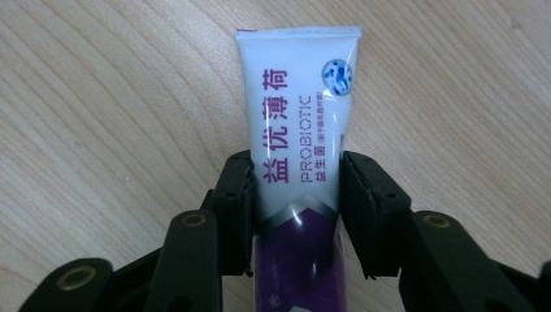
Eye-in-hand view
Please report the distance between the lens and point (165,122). 11.2 centimeters
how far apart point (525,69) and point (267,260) 12.6 centimeters
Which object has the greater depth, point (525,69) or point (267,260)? point (525,69)
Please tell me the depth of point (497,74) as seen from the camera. 11.3 centimeters
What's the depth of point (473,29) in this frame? 11.3 centimeters
